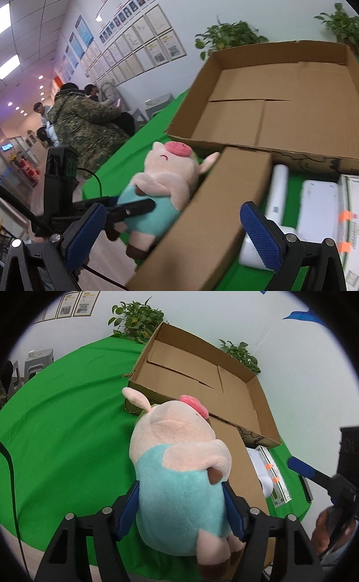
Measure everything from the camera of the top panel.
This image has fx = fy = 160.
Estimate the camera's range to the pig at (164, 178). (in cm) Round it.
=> 24
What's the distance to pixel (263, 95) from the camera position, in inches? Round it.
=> 14
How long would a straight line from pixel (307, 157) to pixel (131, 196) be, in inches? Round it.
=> 11
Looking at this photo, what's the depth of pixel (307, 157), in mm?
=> 192
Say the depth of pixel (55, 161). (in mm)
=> 176
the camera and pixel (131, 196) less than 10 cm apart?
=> No
